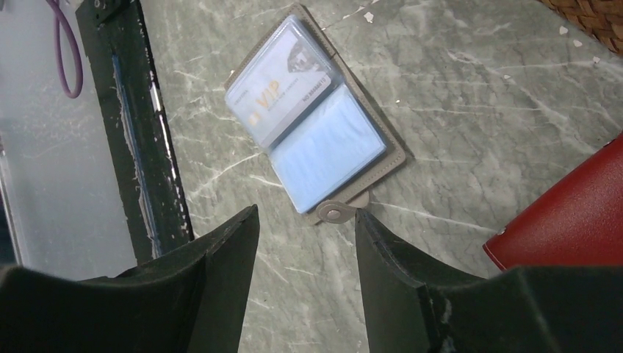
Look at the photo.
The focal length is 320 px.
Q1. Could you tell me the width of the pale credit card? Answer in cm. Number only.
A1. 6.2

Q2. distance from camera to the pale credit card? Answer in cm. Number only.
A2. 25.7

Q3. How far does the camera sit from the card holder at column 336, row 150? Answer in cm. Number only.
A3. 24.5

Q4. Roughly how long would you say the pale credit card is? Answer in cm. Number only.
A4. 9.4

